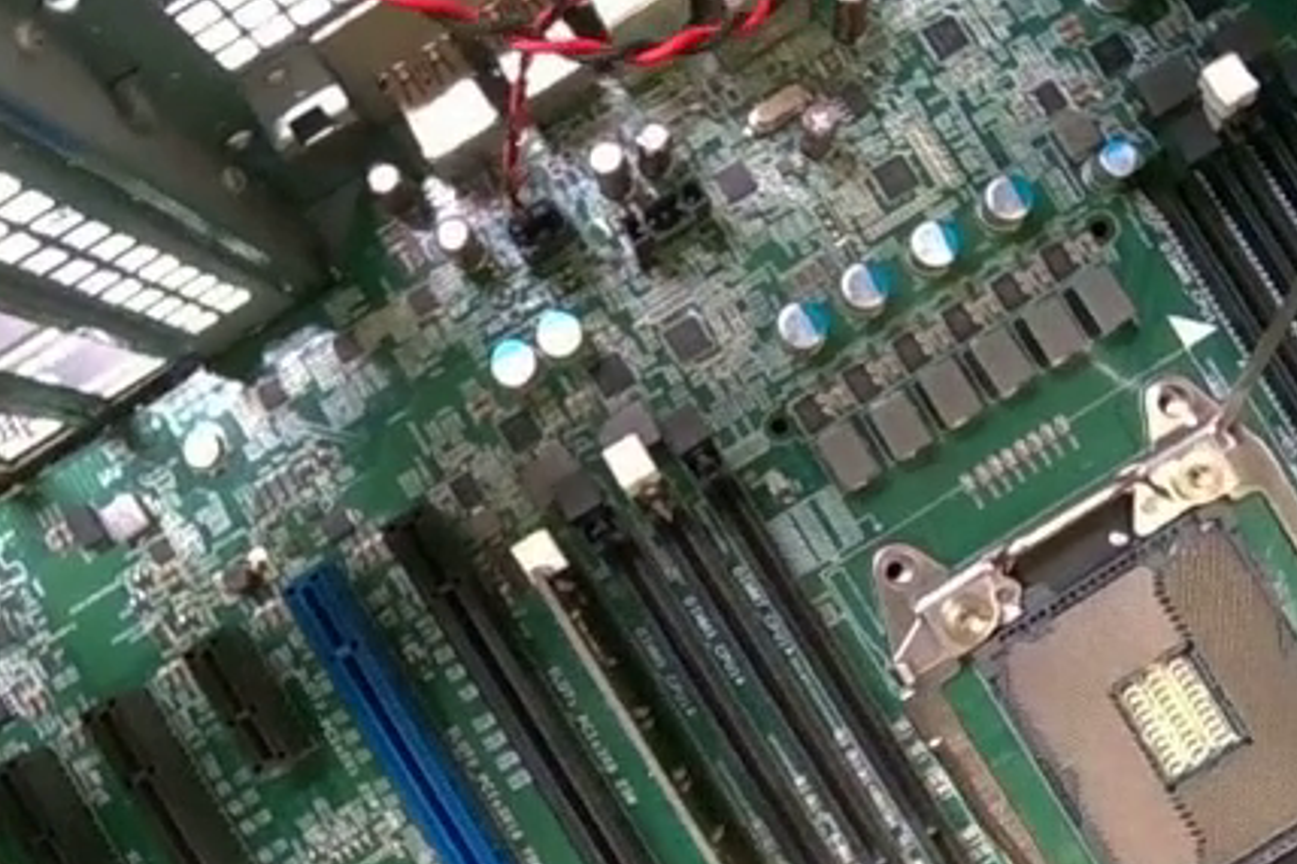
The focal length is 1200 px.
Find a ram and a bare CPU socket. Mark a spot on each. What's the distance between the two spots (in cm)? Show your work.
Ram: pixel (637, 738), depth ≈ 20.4 cm
Bare CPU socket: pixel (1174, 707), depth ≈ 20.8 cm
Offset across the image ≈ 9.4 cm
Depth offset = 20.8 − 20.4 = 0.4 cm
Straight-line distance = √(offset across the image² + depth offset²) = √(9.4² + 0.4²) = 9.4 cm
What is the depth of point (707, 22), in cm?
19.6
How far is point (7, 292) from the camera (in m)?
0.152
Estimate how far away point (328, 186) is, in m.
0.210
